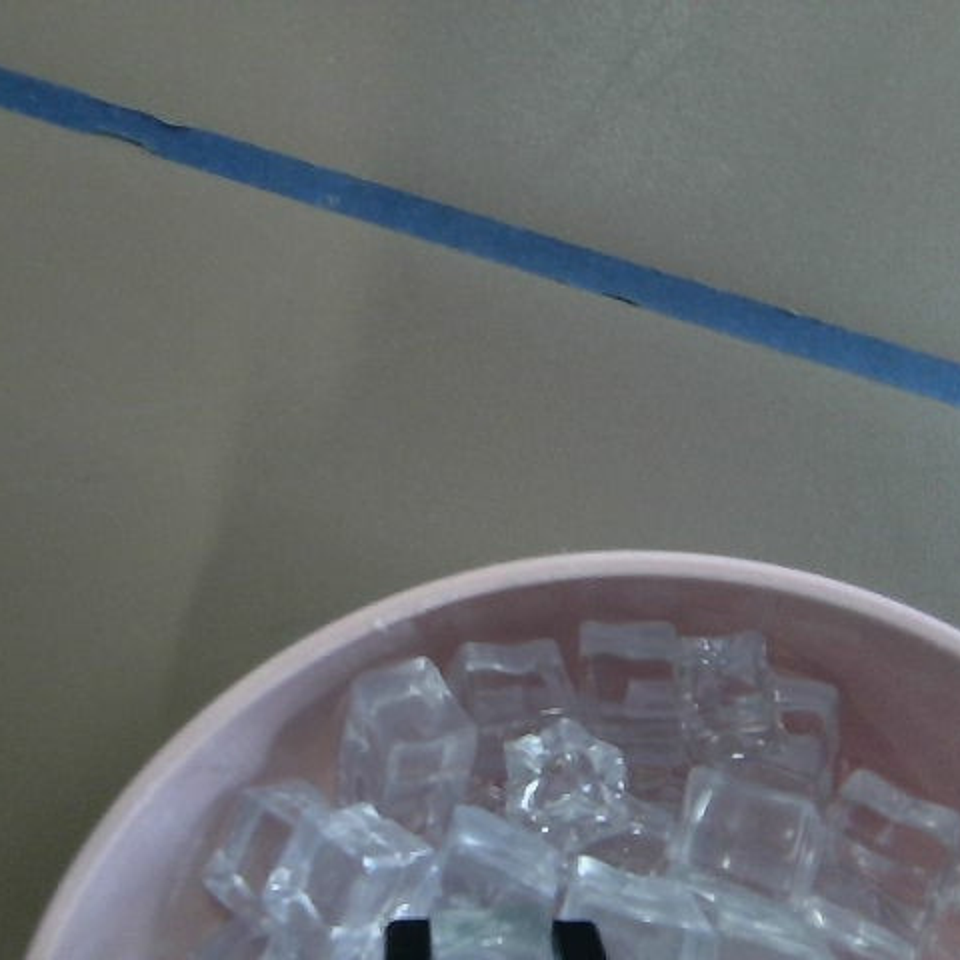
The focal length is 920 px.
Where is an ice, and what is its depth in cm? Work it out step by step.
Location: (407, 749)
Endpoints: (395, 819), (424, 658)
Span in the image = √((424 - 395)² + (819 - 658)²) = 164 px
True span ≈ 3.3 cm
Distance from the camera = focal length · true span / span in the image = 920 · 3.3 / 164 = 18.5 cm
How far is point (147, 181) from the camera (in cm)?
23.7
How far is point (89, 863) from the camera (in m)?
0.140
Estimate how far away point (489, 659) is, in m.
0.203
